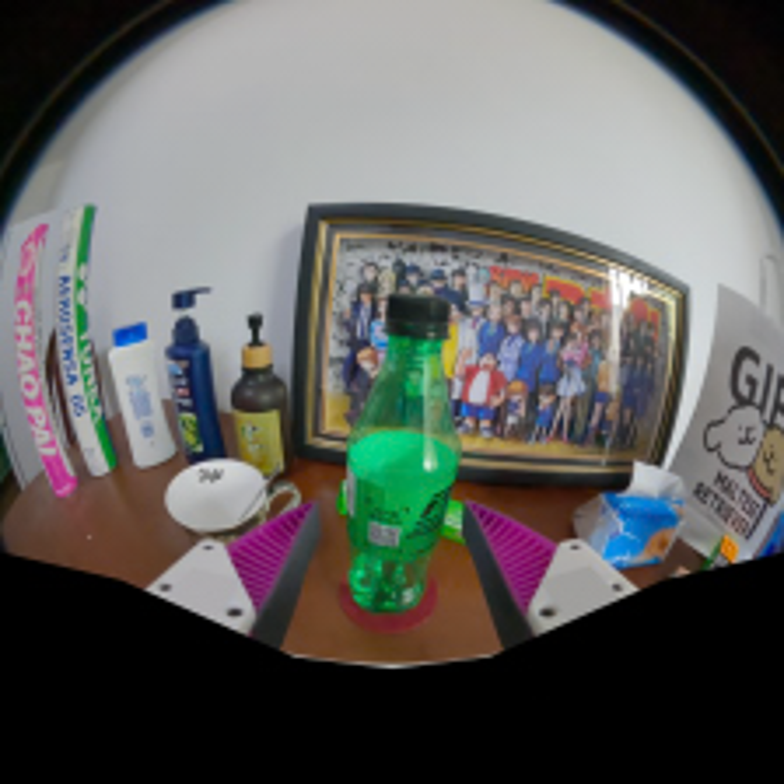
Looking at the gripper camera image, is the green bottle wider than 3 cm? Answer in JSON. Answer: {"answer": true}
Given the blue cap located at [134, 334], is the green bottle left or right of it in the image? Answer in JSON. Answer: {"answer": "right"}
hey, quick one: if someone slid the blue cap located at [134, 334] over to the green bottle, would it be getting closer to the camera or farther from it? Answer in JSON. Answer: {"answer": "closer"}
